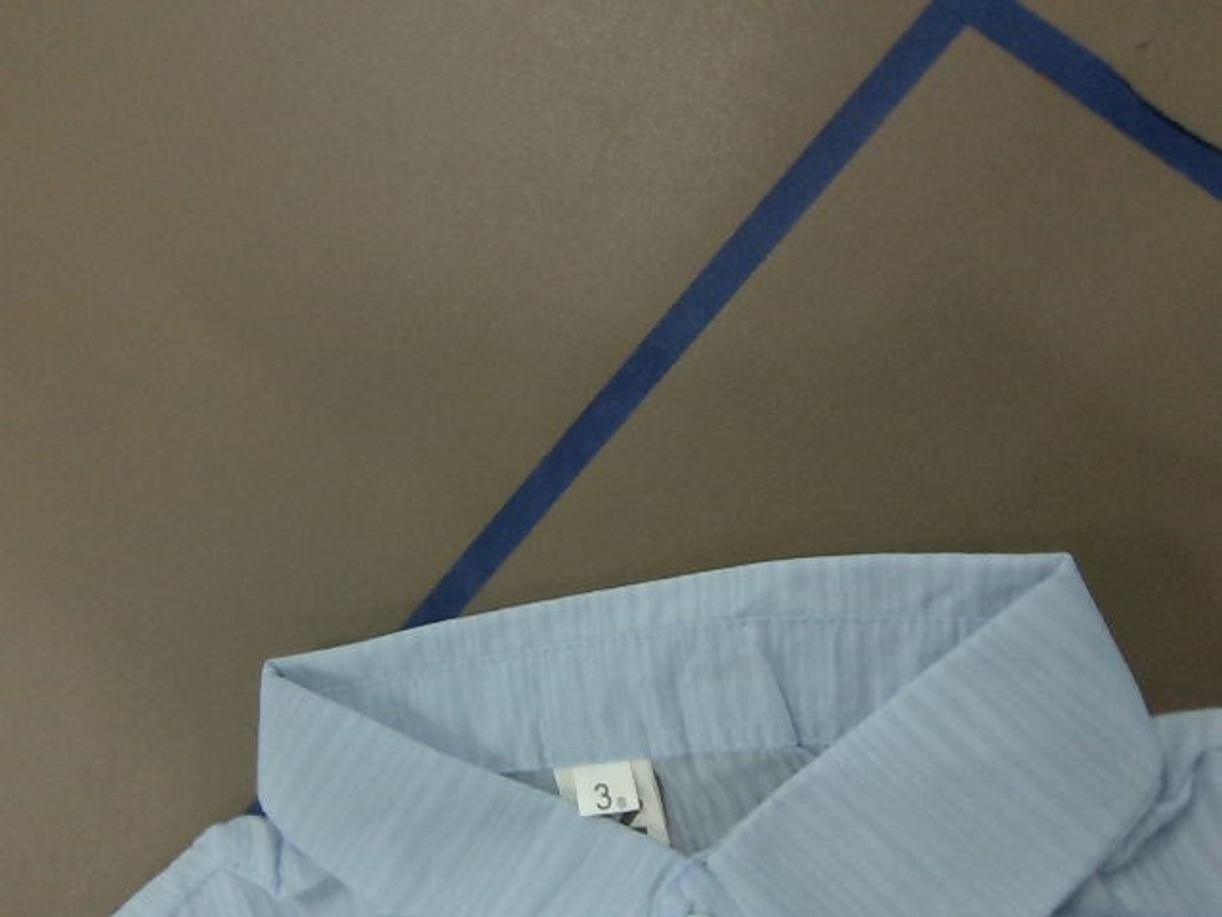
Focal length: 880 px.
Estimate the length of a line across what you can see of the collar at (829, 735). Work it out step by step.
Physical size ~ 21.5 cm
Endpoints: (260, 735), (1156, 735)
Size in pixels = 1156 - 260 = 896 px
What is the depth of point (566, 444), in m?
0.22
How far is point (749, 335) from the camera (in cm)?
21.3
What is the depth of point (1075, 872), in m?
0.18
